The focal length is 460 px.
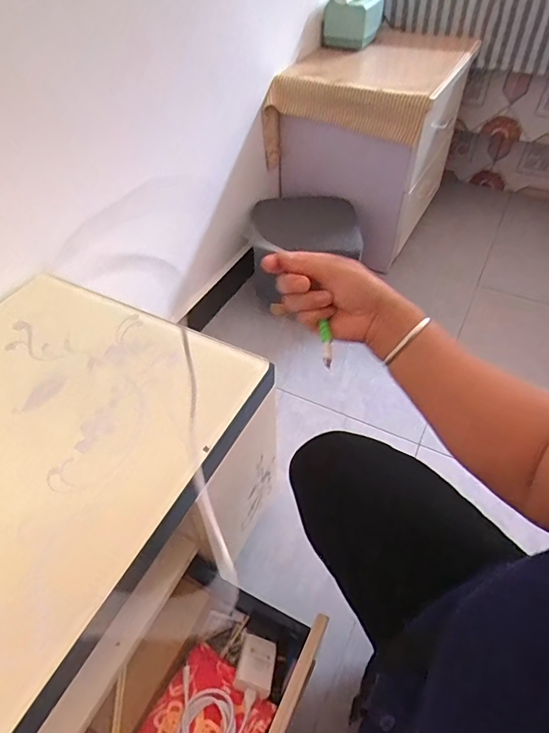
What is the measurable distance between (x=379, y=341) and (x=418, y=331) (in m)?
0.037

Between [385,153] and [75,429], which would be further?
[385,153]

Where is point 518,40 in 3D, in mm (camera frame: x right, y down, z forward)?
(719, -957, 1339)

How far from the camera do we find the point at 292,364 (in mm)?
1072

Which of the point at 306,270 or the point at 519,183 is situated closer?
the point at 306,270

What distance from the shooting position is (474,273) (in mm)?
1415

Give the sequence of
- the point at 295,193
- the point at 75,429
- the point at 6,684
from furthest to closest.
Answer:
1. the point at 295,193
2. the point at 75,429
3. the point at 6,684

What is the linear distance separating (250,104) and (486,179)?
0.952m

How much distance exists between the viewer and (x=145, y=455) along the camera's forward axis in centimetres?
51.6

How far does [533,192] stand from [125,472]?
1.726 metres

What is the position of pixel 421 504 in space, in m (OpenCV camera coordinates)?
(0.177, 0.166, 0.550)

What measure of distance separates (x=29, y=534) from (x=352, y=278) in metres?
0.393

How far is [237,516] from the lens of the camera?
2.373 ft

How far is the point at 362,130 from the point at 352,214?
23.6 centimetres

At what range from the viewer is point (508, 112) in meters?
1.326

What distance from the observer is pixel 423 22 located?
143.2 cm

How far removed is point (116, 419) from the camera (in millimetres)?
522

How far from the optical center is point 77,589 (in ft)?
1.448

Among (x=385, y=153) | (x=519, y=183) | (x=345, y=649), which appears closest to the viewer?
(x=345, y=649)

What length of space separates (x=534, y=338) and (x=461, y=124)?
714 millimetres

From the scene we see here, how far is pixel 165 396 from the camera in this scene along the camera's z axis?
1.813 ft

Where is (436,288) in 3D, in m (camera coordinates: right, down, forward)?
(0.523, -0.251, 1.472)
